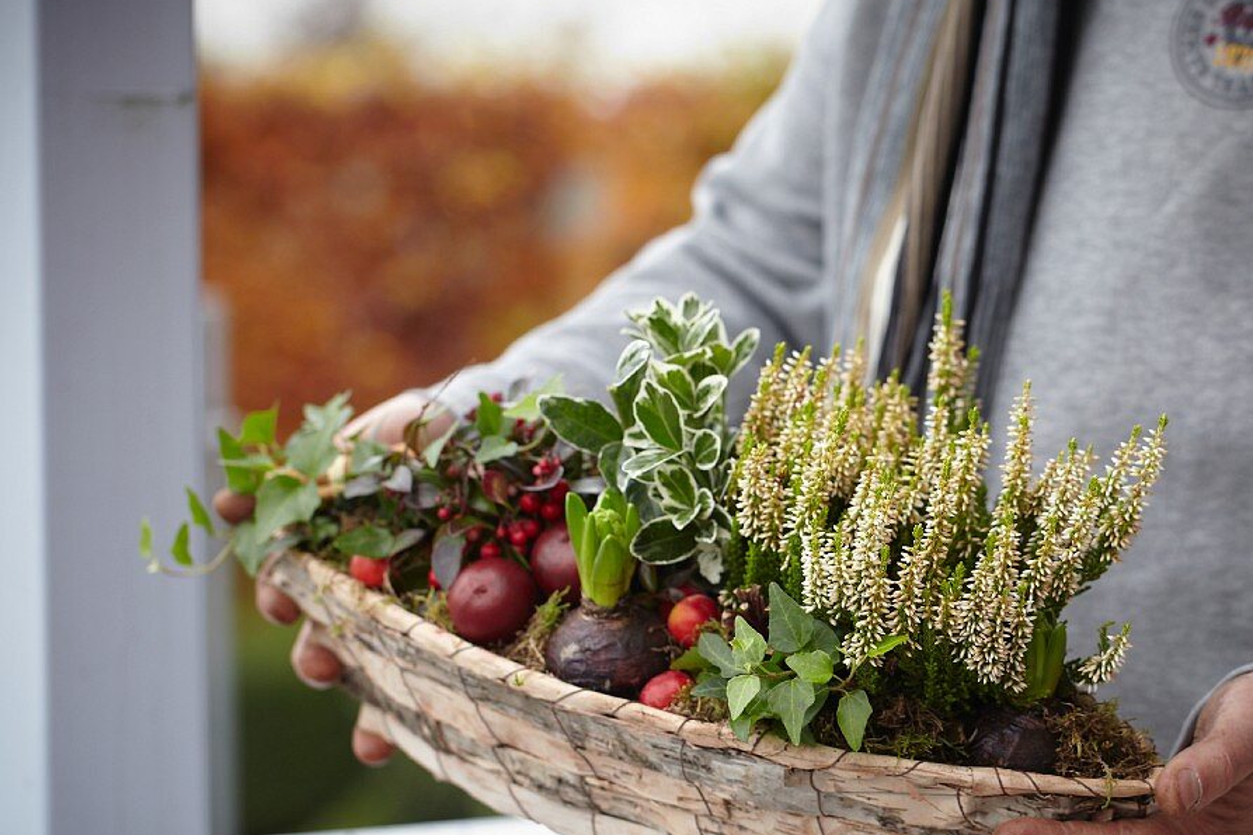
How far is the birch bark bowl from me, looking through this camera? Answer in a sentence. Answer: By my estimate, the birch bark bowl is 39.6 inches from the camera.
